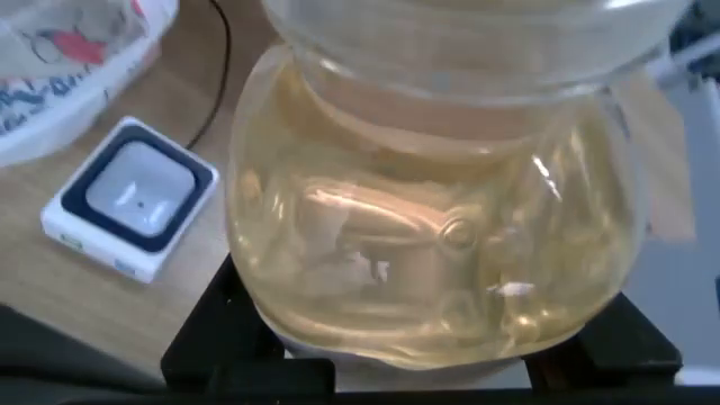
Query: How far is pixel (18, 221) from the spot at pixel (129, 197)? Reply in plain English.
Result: I get 10.0 cm.
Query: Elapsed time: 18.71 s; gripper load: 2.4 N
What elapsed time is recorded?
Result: The recorded elapsed time is 18.71 s.
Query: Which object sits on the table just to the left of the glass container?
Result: A small white square device with a dark frame on its top is to the left of the glass container.
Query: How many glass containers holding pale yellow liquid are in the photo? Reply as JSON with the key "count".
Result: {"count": 1}
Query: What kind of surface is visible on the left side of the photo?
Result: It is a light brown, wood-coloured tabletop.
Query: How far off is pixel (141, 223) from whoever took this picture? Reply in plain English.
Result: Depth: 32.1 cm.
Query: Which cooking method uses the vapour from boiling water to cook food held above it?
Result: Steaming
